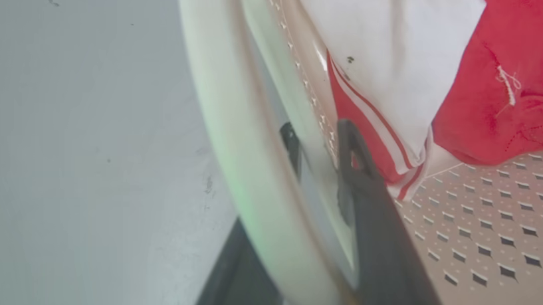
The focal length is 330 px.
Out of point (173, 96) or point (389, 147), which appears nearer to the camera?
point (389, 147)

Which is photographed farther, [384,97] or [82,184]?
[82,184]

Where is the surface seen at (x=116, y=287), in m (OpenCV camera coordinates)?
(-0.176, 0.154, 0.431)

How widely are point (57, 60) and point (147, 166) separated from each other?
0.146m

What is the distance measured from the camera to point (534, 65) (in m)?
0.176

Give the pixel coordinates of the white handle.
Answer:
(204, 45)

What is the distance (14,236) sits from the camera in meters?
0.427

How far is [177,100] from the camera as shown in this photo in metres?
0.378

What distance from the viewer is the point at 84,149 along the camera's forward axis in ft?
1.305

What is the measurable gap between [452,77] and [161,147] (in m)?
0.311

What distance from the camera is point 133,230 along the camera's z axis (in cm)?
41.4

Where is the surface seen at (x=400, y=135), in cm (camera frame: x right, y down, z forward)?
(8.9, -1.1, 21.6)

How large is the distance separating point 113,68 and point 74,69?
0.040 meters

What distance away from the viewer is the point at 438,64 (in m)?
0.189

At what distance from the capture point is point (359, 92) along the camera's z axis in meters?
0.213

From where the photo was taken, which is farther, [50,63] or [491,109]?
[50,63]

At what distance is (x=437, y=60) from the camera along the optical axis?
0.188 metres

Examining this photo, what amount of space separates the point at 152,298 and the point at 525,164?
0.418m
